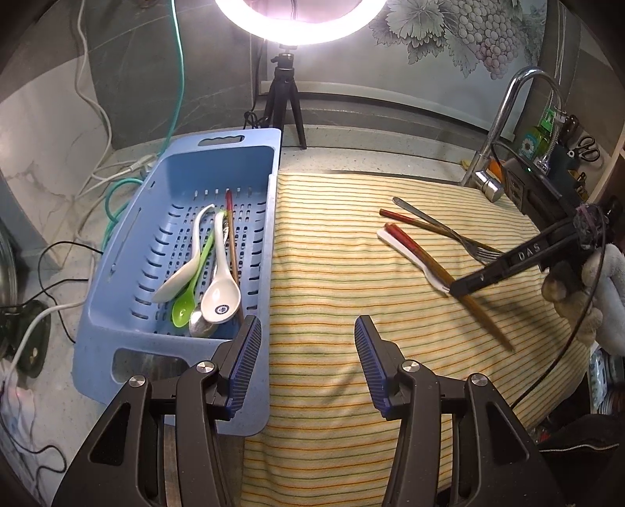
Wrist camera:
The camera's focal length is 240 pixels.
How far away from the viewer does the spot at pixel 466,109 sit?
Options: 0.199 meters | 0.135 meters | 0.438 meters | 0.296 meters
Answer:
0.438 meters
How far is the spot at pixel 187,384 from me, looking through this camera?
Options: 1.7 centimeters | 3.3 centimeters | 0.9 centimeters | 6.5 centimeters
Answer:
6.5 centimeters
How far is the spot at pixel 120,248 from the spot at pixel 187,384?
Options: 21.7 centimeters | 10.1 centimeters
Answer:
21.7 centimeters
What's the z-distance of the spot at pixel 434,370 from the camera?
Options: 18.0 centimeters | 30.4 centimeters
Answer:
18.0 centimeters
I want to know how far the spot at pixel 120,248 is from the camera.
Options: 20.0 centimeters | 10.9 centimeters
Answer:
20.0 centimeters
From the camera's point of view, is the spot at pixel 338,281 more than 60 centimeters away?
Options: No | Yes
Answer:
No
